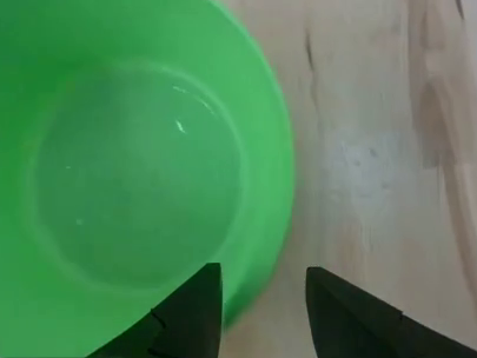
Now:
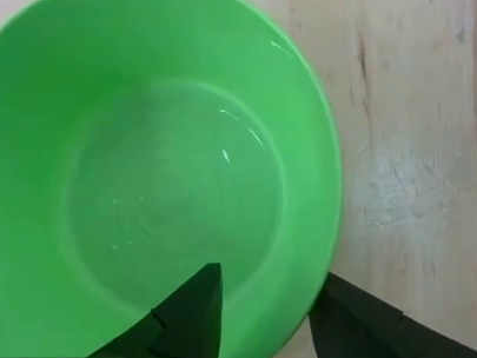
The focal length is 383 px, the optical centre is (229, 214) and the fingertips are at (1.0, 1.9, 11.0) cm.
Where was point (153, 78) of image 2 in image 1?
[113, 61]
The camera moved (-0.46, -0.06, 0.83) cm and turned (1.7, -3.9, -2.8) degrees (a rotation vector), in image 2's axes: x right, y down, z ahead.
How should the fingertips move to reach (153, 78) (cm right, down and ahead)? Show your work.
Same point in image 1: (113, 61)
Lens distortion: small
With the camera's turn undone = (113, 61) rotated by (-1.7, 3.9, 2.8) degrees = (149, 72)
Shift in y = 72 - 78 = -6 px, too small to triangulate
Depth by eye ≈ 14.2 cm
Right of the camera = (x - centre x) × depth / focal length = (153 - 229) × 14.2 / 383 = -2.8 cm
Down from the camera = (y - centre y) × depth / focal length = (78 - 214) × 14.2 / 383 = -5.0 cm
Offset = (right, down, depth) - fingertips = (-2.8, -5.0, 14.2) - (1.0, 1.9, 11.0) = (-3.8, -6.9, 3.2) cm
Would closing now pinch that exact spot? no
